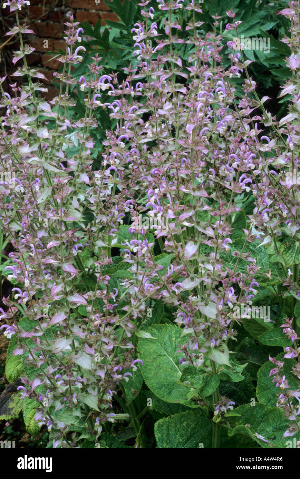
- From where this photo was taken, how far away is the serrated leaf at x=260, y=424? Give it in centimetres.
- 150.4cm
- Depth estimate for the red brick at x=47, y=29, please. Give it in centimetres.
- 300.1cm
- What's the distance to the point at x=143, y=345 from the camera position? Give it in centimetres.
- 163.5cm
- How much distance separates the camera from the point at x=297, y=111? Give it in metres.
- 1.489m
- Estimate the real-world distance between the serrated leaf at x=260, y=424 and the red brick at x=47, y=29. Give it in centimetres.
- 208.7cm
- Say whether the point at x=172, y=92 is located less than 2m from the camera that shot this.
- yes
